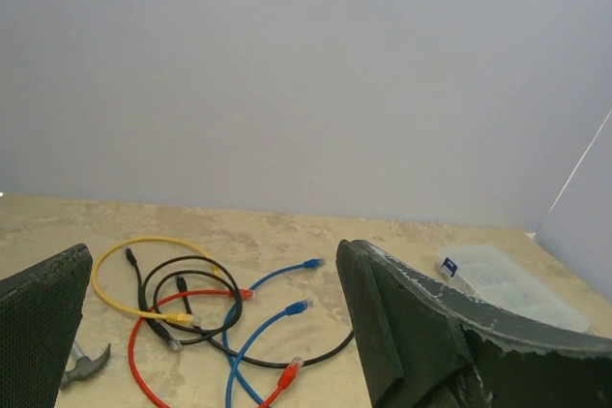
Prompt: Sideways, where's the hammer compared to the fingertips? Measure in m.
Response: About 0.162 m left.

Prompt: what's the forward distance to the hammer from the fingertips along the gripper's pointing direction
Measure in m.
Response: 0.068 m forward.

